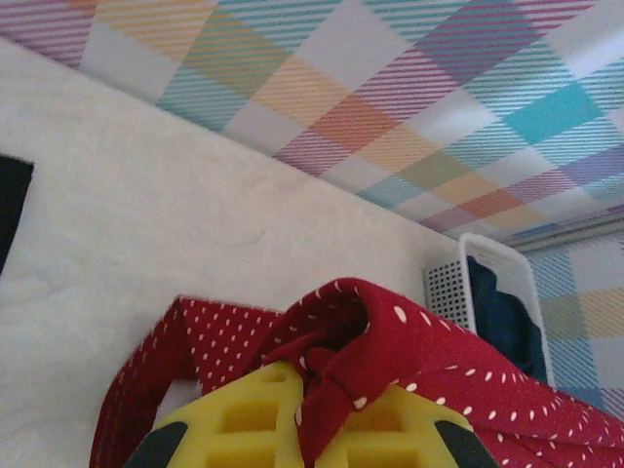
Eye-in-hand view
| the cloth near (389, 331)/pixel (135, 244) farther from lens | Pixel (135, 244). |
| pixel (114, 209) camera depth | 16 inches. |
| farther from viewpoint pixel (496, 141) vs pixel (72, 195) | Pixel (496, 141). |
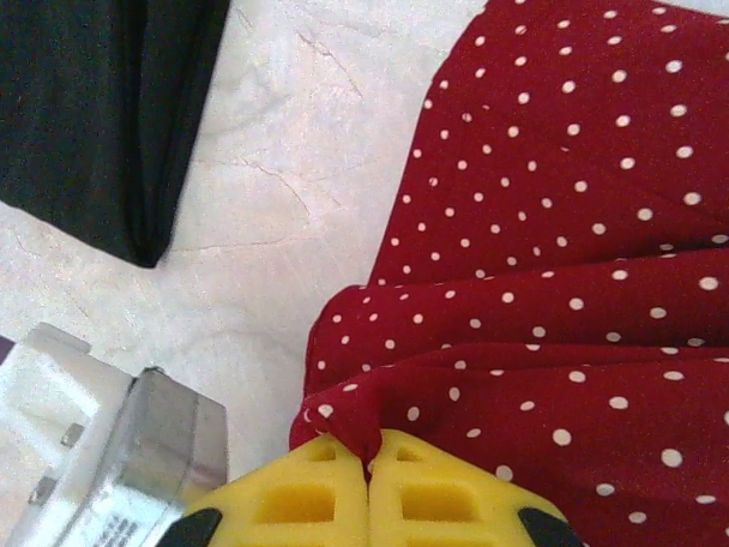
| pixel (684, 26)/pixel (426, 457) farther from lens | Pixel (684, 26). |
| pixel (269, 403) camera depth | 9 inches. |
| farther from viewpoint pixel (703, 239) vs pixel (537, 110) | Pixel (537, 110). |
